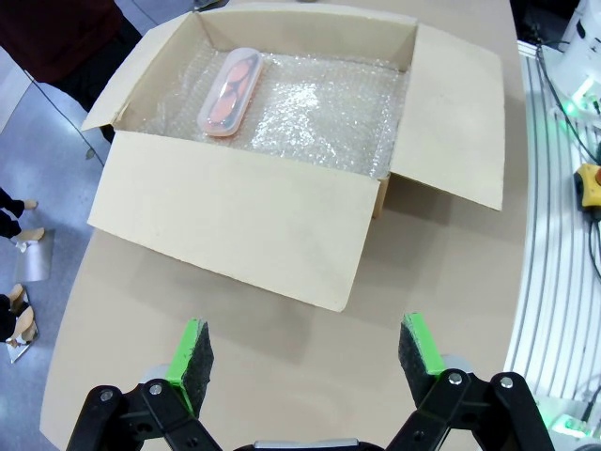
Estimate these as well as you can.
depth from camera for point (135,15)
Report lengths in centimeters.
206.4
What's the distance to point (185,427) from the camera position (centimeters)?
7.4
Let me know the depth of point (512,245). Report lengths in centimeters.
36.8
